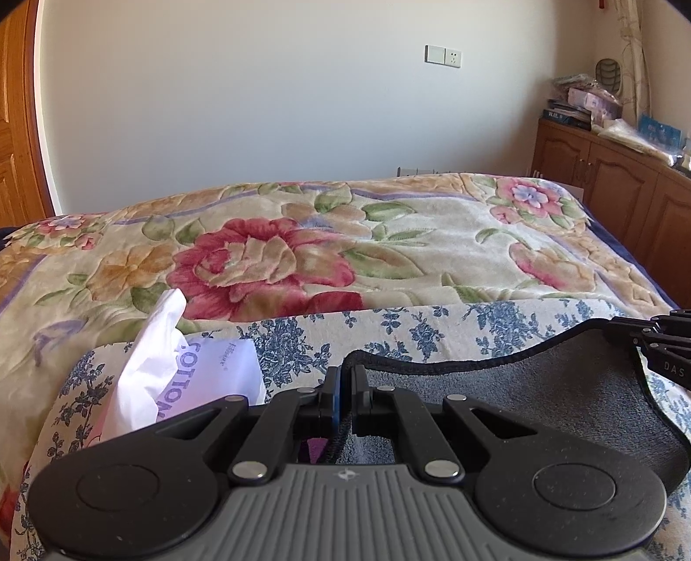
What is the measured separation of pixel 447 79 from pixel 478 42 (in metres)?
0.268

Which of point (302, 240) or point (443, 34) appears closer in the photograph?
point (302, 240)

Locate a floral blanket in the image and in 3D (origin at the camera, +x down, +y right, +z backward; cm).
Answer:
(266, 258), at (-3.2, -11.1, -45.1)

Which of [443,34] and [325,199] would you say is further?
[443,34]

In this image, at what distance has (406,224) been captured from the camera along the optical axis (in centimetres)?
55.5

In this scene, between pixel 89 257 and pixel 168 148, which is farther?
pixel 168 148

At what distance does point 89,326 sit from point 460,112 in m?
1.550

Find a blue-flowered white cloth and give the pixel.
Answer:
[388,328]

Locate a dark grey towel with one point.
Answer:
(541,389)

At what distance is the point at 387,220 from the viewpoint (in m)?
0.563

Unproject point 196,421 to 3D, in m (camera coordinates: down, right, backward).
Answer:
(0.038, -0.041, -0.076)

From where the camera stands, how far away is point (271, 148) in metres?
1.299

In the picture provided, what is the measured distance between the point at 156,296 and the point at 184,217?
9.44 inches

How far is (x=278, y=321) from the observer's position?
0.990 feet

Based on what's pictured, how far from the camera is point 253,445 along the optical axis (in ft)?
0.214

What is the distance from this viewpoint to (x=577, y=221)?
0.618 m

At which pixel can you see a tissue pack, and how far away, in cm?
(183, 372), 17.4 cm

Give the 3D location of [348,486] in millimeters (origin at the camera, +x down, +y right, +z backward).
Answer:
(40, 1, -54)

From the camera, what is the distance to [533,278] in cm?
42.0

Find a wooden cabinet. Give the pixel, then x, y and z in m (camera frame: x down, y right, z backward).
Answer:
[607, 196], at (-0.367, 1.081, -0.993)

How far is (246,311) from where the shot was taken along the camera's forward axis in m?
0.354

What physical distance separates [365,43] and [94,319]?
1.352 m
